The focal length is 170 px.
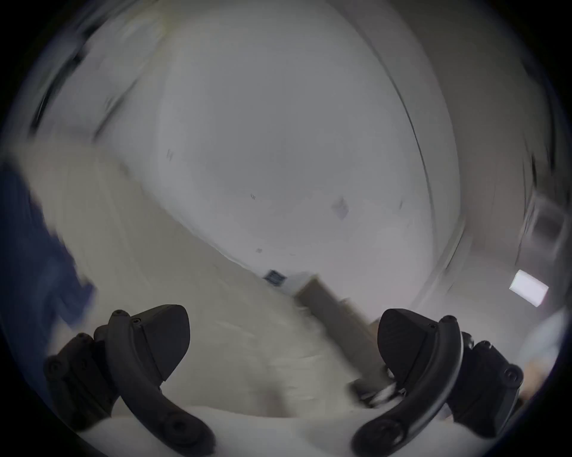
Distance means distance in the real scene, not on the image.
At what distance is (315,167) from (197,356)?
1.387 metres

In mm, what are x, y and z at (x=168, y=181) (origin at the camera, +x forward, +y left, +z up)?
(924, 789, 319)

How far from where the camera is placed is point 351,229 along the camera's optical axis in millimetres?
1687

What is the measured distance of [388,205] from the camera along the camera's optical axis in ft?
5.960

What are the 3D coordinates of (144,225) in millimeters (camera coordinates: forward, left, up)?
(580, 636, 17)

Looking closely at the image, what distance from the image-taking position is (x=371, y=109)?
1305mm

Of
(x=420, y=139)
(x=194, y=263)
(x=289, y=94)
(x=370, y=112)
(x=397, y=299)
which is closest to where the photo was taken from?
(x=194, y=263)

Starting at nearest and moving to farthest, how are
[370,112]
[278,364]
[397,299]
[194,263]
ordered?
1. [278,364]
2. [194,263]
3. [370,112]
4. [397,299]

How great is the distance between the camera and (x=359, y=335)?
90.9cm

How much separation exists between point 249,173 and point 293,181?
34.2 cm

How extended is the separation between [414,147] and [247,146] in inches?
89.23

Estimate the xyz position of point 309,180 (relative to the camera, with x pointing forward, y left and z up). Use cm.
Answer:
(133.2, -19.3, 39.5)

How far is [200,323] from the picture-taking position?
0.457m

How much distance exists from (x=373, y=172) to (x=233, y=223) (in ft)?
4.819

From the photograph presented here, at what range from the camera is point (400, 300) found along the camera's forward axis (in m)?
3.033

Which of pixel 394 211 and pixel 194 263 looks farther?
pixel 394 211

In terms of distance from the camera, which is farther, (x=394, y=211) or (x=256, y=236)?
(x=394, y=211)

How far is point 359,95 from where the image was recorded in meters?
1.210

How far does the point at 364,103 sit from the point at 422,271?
378.6 centimetres

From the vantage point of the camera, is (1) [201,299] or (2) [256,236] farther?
(2) [256,236]

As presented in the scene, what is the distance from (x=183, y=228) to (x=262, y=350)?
2.675 ft

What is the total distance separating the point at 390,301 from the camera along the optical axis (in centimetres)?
280.3

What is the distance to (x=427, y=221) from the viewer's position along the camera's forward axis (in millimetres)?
2504
